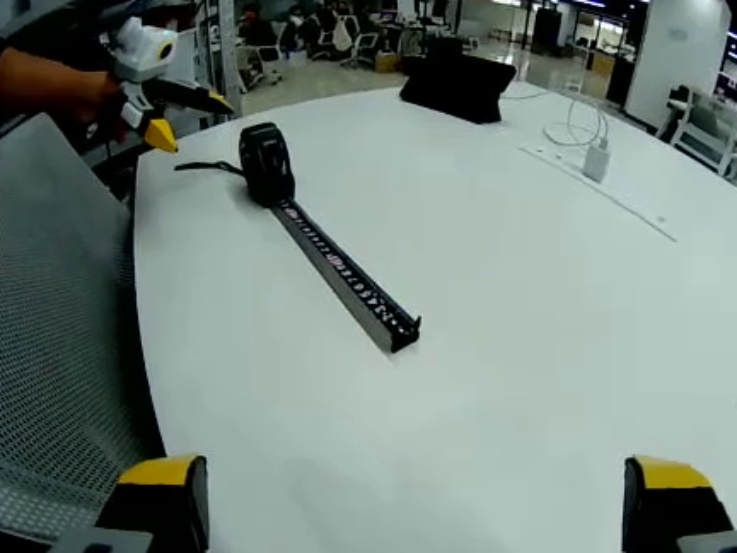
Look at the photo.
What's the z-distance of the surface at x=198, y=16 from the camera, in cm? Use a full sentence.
Relative to the camera, the surface at x=198, y=16 sits at a depth of 116.7 cm.
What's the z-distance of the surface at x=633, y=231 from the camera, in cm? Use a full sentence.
Relative to the camera, the surface at x=633, y=231 sits at a depth of 36.5 cm.
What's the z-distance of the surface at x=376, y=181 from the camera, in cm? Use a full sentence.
Relative to the camera, the surface at x=376, y=181 sits at a depth of 43.5 cm.
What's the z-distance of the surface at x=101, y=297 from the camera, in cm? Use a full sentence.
Relative to the camera, the surface at x=101, y=297 sits at a depth of 27.6 cm.
